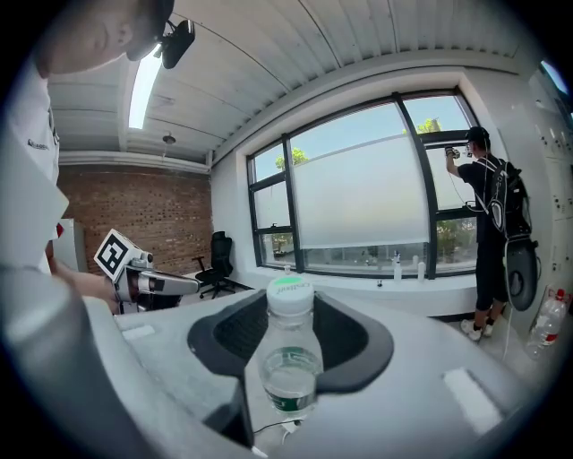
[request] How far is the surface at (197,228) from where the picture was taken?
[reply] 2.47 metres
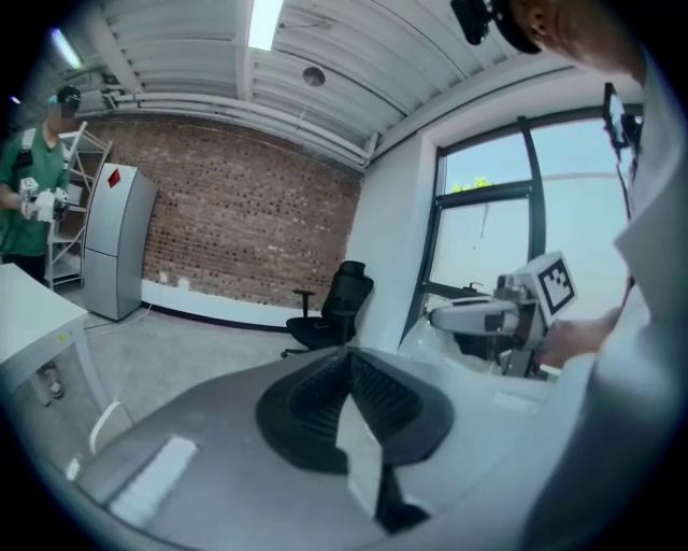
[request] How far is the surface at (359,207) from where the picture was taken?
[reply] 2.14 metres
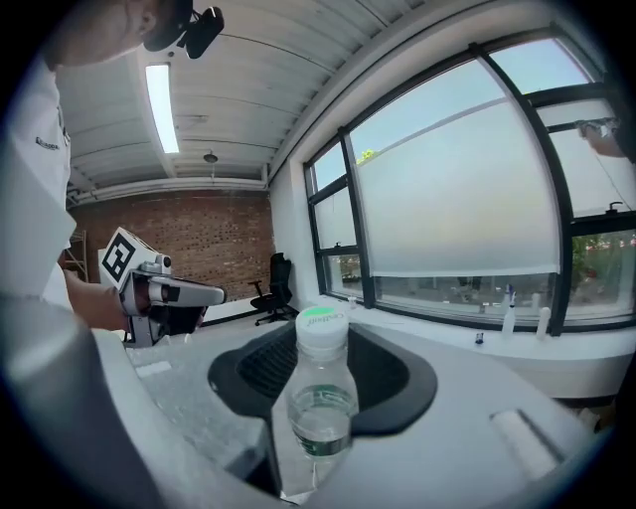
[request] How far is the surface at (402,318) from where the picture was taken?
[reply] 1.11 metres
